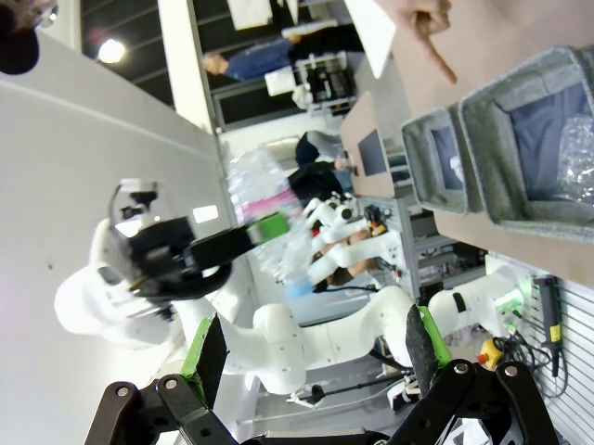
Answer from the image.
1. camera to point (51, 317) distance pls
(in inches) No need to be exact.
56 in.
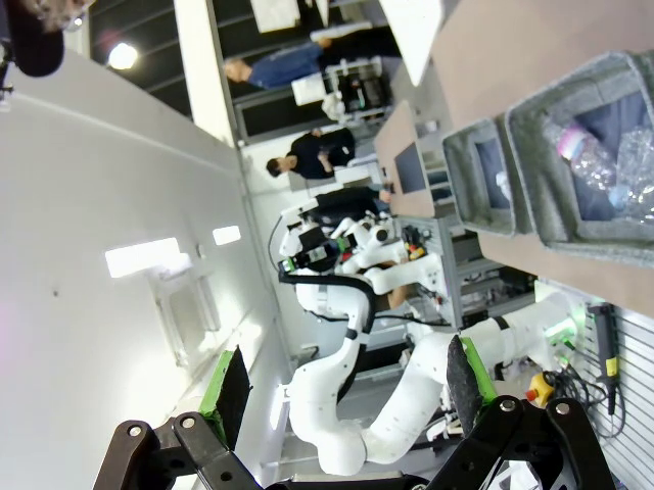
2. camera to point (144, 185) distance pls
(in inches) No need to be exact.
106 in.
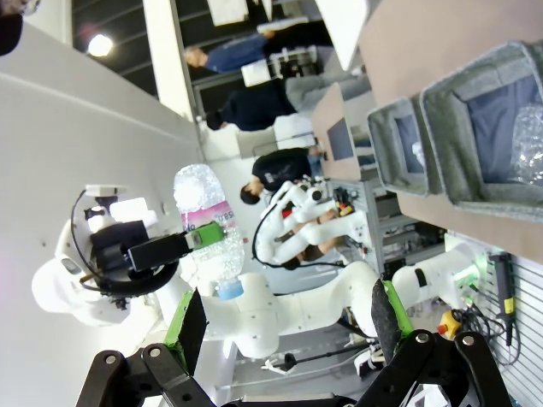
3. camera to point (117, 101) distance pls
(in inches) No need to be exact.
113 in.
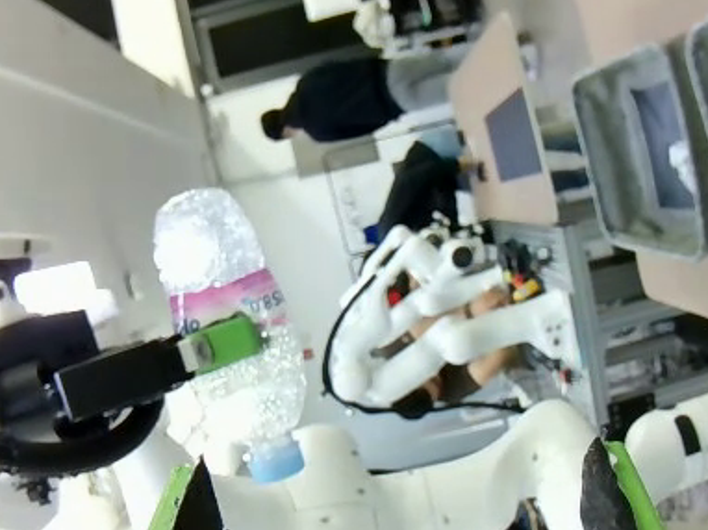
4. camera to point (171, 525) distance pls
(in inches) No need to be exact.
5 in.
